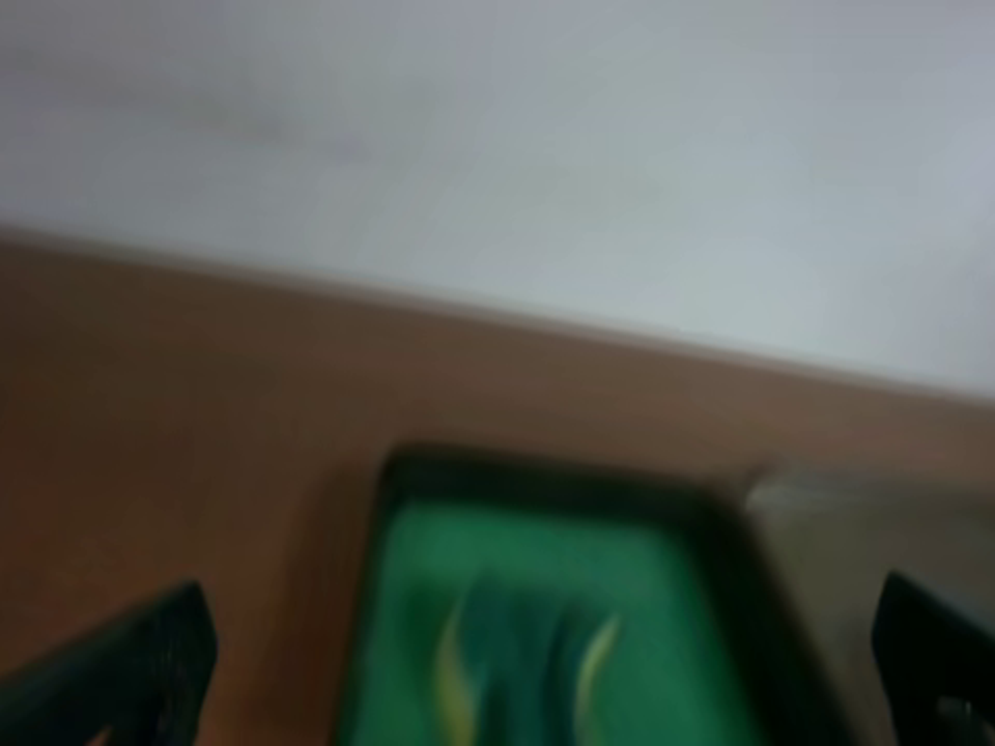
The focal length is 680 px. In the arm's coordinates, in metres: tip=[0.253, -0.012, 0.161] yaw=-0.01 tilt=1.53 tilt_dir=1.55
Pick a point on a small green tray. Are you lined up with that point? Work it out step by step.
Small green tray: at (627, 539)
Spot straight below the gripper: below the image
Error right in the image ≈ 0.086 m
Error up in the image ≈ 0.219 m
Image right, in the arm's axes = (cos(yaw), sin(yaw)) = (cos(-0.01), sin(-0.01)) = (1.000, -0.010)
Image up, in the arm's axes = (-sin(yaw), cos(yaw)) = (0.010, 1.000)
Move = error right × image right + error up × image up = 0.086 × (1.000, -0.010) + 0.219 × (0.010, 1.000) = (0.088, 0.218) m
Target = tip + move = (0.253, -0.012) + (0.088, 0.218) = (0.341, 0.206) m
Distance to move = √(0.088² + 0.218²) = 0.235 m
Lined up (within 0.02 m)? 0.235 ≥ 0.02, so no
